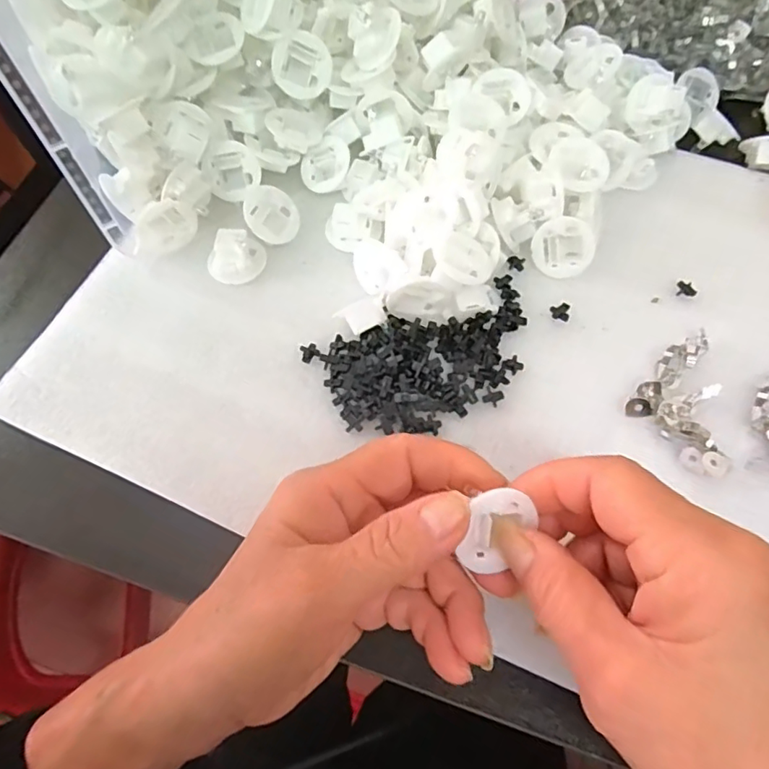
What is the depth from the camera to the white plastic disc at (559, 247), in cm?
30.4
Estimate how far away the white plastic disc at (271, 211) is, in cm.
31.4
